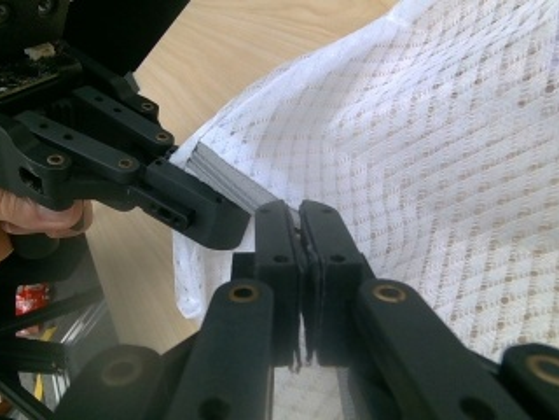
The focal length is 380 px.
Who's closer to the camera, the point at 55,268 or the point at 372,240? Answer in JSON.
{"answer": "point at 372,240"}
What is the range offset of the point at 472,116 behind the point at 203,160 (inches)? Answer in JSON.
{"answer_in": 1}
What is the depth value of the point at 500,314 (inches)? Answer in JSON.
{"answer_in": 5}
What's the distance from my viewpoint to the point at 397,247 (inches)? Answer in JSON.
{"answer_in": 6}
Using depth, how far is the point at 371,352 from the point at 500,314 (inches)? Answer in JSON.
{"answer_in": 3}
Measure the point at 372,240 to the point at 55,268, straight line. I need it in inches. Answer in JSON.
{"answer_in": 54}
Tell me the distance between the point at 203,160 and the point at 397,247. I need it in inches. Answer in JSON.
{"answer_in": 3}
